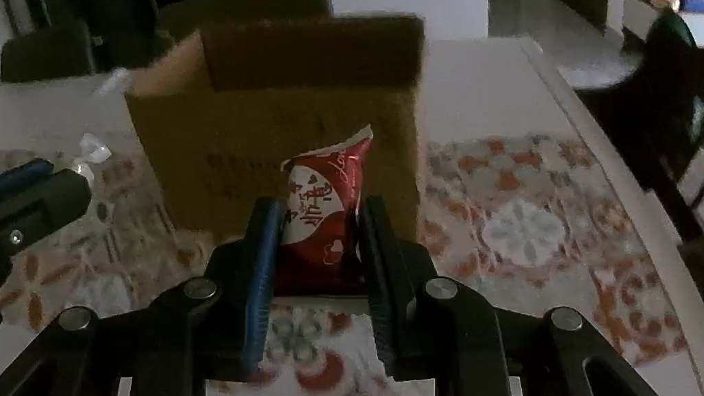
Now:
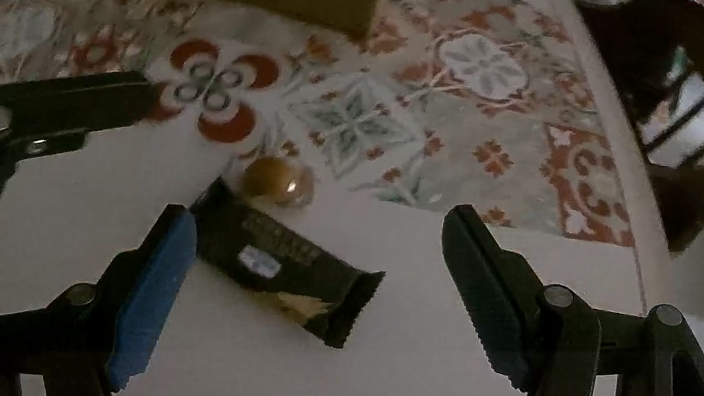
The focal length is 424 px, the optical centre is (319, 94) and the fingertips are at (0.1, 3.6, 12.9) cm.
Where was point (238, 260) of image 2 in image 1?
out of view
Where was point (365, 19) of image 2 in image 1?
[411, 231]
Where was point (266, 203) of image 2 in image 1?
out of view
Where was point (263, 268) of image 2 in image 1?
out of view
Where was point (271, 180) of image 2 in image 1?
out of view
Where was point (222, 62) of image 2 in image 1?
[298, 316]
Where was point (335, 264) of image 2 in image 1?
out of view
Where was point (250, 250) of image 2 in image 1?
out of view
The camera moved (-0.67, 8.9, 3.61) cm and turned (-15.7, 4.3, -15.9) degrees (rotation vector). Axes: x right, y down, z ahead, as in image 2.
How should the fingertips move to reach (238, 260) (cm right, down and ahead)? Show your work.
In image 1: out of view, so can't triangulate
Depth: about 16.9 cm
Right of the camera: about -3.4 cm
Down from the camera: about 7.1 cm
From the fingertips = (right, down, depth) - fingertips = (-3.4, 7.1, 16.9) - (0.1, 3.6, 12.9) = (-3.5, 3.5, 4.0) cm
Between the fingers? no
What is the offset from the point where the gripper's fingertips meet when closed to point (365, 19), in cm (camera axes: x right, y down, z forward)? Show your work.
In image 1: (411, 231)
Lens distortion: too large to triangulate
Depth: about 30.1 cm
Right of the camera = (x - centre x) * depth / focal length = (365 - 319) * 30.1 / 424 = 3.3 cm
Down from the camera = (y - centre y) * depth / focal length = (19 - 94) * 30.1 / 424 = -5.3 cm
From the fingertips = (right, down, depth) - fingertips = (3.3, -5.3, 30.1) - (0.1, 3.6, 12.9) = (3.2, -8.9, 17.2) cm
Between the fingers? no
